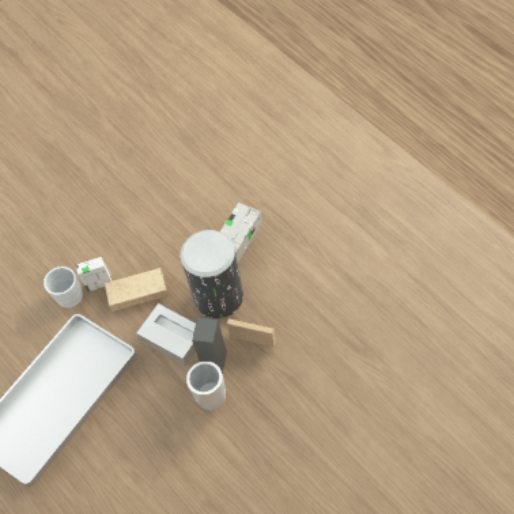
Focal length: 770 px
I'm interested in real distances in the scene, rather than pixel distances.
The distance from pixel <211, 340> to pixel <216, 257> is 4.0 inches.
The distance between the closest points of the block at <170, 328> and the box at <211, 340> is 0.5 inches.
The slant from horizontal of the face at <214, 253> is 0 deg.
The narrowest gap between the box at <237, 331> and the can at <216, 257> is 0.8 inches.
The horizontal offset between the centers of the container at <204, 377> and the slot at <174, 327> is 3.8 inches.
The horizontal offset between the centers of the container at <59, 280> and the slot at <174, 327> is 6.4 inches.
